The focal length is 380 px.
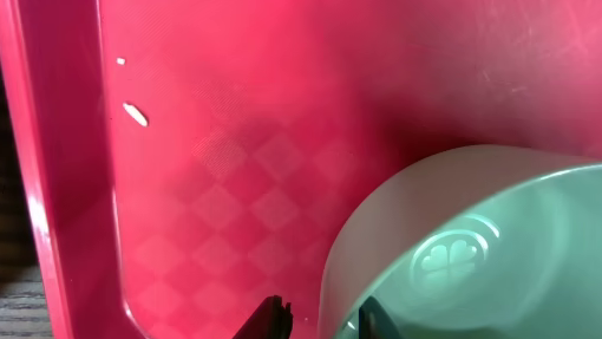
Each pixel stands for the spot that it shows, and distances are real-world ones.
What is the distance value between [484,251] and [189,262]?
0.104 m

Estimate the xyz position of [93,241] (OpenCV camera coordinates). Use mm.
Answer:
(-58, 20, 111)

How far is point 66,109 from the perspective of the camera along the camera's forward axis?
0.307 feet

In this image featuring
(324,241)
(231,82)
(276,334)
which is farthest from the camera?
(324,241)

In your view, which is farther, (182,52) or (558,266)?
(558,266)

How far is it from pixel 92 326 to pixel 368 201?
0.300 ft

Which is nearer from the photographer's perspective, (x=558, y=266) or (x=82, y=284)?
(x=82, y=284)

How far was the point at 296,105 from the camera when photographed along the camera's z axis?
110mm

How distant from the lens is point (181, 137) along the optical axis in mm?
109

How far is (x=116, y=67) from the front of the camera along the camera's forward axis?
10.0cm

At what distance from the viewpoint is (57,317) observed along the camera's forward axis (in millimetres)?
107

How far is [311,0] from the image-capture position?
0.100 metres

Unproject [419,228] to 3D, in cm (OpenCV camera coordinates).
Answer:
(2.6, 1.3, 8.1)

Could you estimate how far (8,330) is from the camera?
0.128 meters

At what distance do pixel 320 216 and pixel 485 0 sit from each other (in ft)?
0.263

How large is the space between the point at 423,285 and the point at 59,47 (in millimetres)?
132

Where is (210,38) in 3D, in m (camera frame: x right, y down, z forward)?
(-0.023, -0.033, 0.100)

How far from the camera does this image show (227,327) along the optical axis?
0.450ft

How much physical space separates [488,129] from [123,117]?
10.9 centimetres

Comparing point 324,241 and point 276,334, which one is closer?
point 276,334

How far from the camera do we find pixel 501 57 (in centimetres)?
11.2

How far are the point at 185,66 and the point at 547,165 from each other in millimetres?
89

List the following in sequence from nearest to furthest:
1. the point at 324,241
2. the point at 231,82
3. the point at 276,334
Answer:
1. the point at 276,334
2. the point at 231,82
3. the point at 324,241
